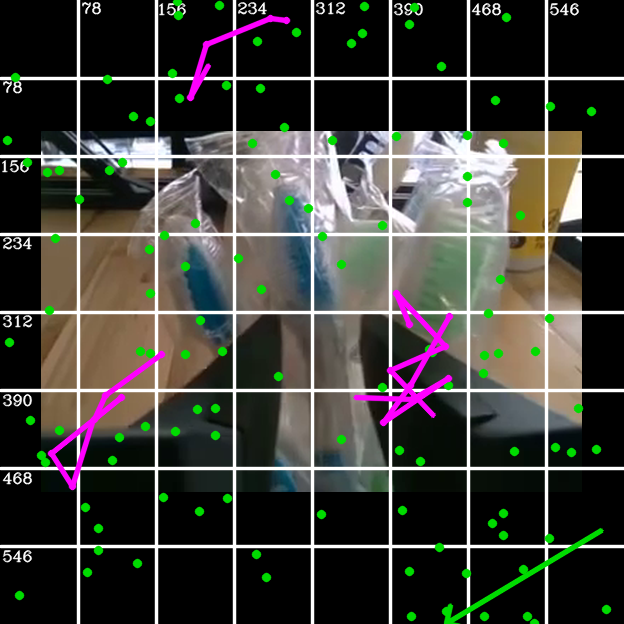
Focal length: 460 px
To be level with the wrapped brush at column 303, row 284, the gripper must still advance 0.6 in.
